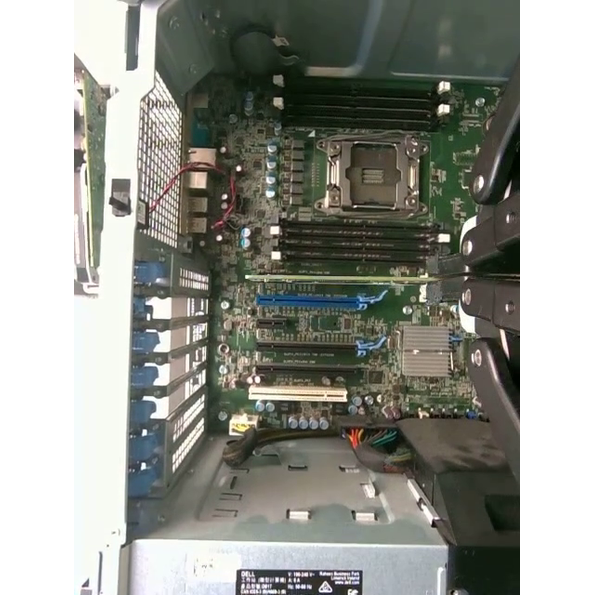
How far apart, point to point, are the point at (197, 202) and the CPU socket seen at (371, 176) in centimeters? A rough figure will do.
Around 16 centimeters.
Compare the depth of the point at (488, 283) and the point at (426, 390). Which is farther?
I think the point at (426, 390).
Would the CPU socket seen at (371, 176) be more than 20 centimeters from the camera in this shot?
yes
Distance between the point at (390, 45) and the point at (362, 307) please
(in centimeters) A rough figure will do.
They're about 22 centimeters apart.
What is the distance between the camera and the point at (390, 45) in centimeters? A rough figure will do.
Approximately 29 centimeters.
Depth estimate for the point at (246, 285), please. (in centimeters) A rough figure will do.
33 centimeters from the camera.
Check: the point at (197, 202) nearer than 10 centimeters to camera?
no
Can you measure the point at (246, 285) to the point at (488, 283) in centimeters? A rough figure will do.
Around 25 centimeters, point to point.
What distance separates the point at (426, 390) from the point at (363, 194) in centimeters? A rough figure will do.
It comes to 19 centimeters.
